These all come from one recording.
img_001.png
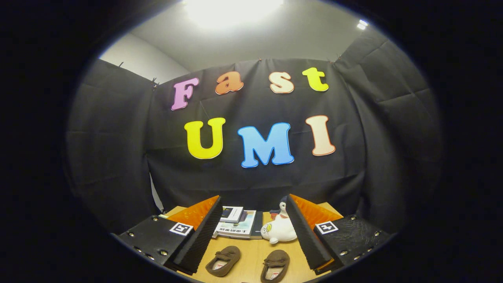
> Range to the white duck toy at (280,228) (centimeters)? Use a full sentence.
The distance between the camera and the white duck toy at (280,228) comes out to 41.8 cm.
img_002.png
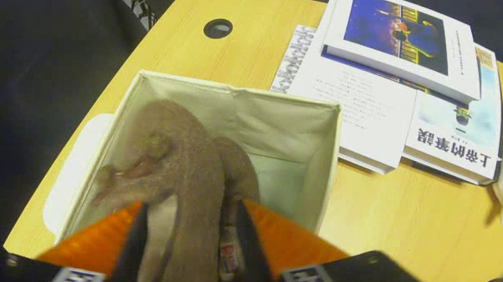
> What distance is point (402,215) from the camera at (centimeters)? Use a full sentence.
Relative to the camera, point (402,215) sits at a depth of 33.2 cm.
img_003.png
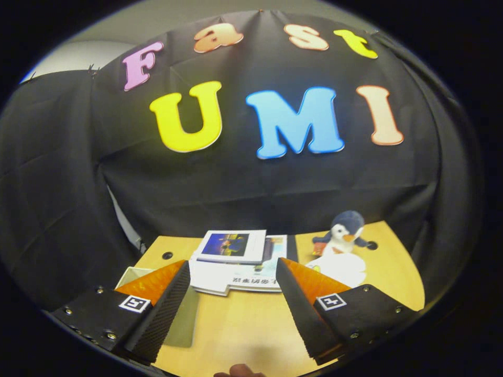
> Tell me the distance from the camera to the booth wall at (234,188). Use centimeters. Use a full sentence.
The booth wall at (234,188) lies at roughly 74.0 cm from the camera.
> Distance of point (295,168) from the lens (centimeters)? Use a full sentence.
From where the picture was taken, point (295,168) is about 66.9 cm away.
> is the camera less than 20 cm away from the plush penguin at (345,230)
No
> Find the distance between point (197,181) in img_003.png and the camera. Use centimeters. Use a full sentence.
Point (197,181) in img_003.png is at a depth of 74.0 cm.
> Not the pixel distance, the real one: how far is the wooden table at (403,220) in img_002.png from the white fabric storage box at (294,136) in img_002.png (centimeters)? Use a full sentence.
Measured point to point, the wooden table at (403,220) in img_002.png and the white fabric storage box at (294,136) in img_002.png are 22.7 cm apart.
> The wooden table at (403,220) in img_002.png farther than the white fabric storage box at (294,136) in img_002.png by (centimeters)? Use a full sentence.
The difference in camera distance, the wooden table at (403,220) in img_002.png minus the white fabric storage box at (294,136) in img_002.png, is 4.4 cm.
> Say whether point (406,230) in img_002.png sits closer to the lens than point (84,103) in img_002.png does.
Yes
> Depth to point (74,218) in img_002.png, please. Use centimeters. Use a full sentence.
The image puts point (74,218) in img_002.png at a depth of 18.9 cm.
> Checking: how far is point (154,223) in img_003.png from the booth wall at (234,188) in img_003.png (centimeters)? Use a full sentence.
From point (154,223) in img_003.png to the booth wall at (234,188) in img_003.png it is 53.3 cm.
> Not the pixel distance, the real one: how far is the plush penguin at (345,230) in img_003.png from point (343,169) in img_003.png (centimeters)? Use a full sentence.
The plush penguin at (345,230) in img_003.png and point (343,169) in img_003.png are 32.8 cm apart.
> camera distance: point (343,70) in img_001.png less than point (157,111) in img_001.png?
Yes
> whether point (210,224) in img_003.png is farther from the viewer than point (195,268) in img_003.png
Yes
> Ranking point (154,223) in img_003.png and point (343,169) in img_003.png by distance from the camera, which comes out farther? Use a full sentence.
Between point (154,223) in img_003.png and point (343,169) in img_003.png, the object deeper in the scene is point (154,223) in img_003.png.
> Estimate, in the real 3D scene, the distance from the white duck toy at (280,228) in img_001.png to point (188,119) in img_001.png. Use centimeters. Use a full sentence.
The straight-line distance between the white duck toy at (280,228) in img_001.png and point (188,119) in img_001.png is 99.1 cm.
